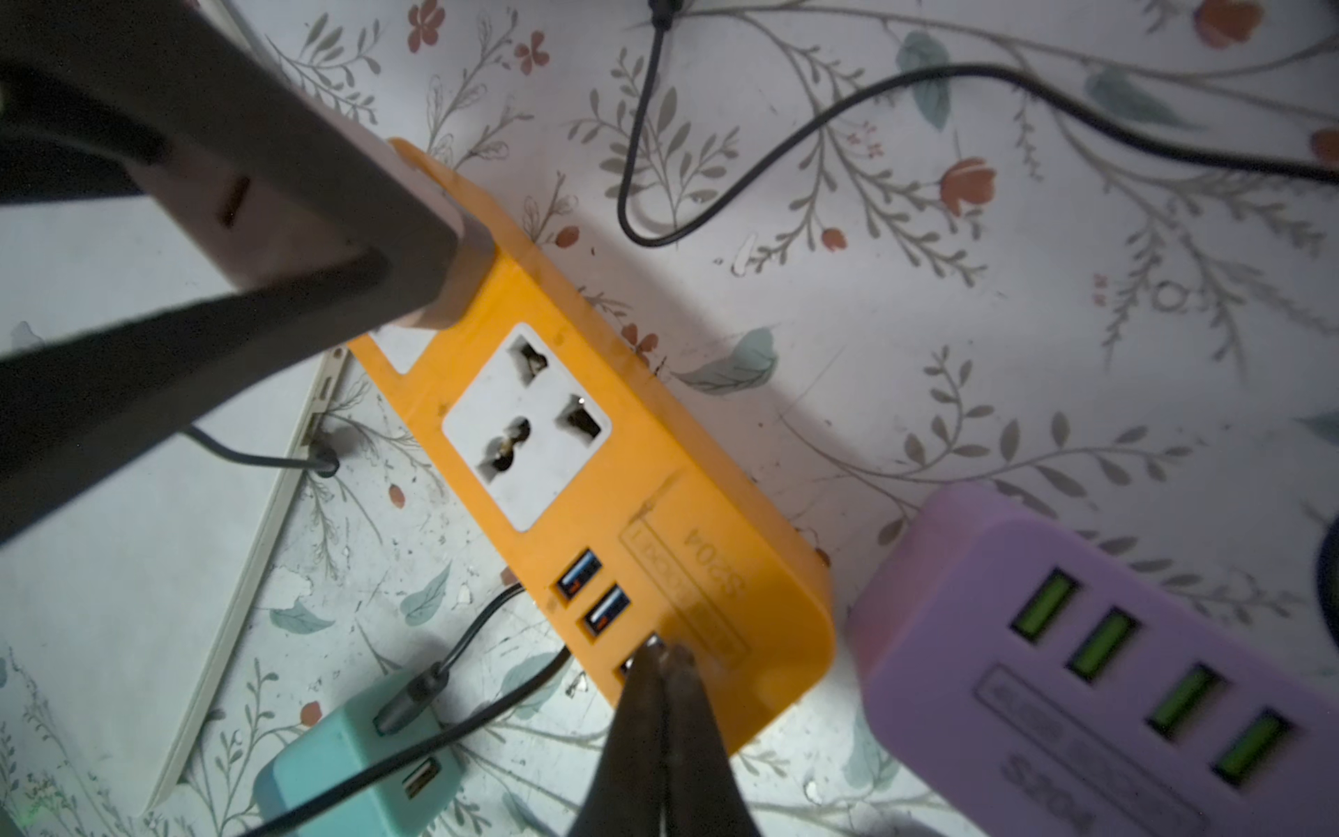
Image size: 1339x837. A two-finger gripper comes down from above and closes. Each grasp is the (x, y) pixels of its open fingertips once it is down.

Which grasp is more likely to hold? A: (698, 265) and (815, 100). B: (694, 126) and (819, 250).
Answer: B

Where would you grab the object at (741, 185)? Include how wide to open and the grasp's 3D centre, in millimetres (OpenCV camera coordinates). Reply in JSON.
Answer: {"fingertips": [[734, 139], [792, 218]], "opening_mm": 26, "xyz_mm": [26, -56, 121]}

